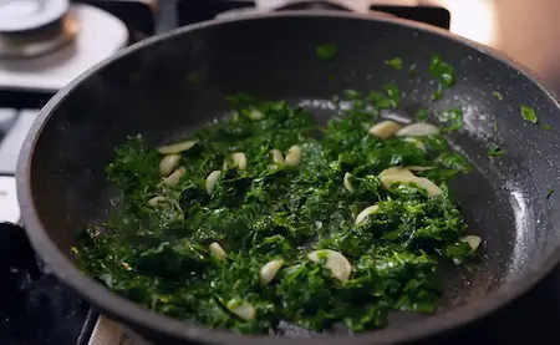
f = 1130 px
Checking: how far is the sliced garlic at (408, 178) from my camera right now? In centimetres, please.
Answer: 52.2
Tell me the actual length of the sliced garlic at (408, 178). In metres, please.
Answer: 0.030
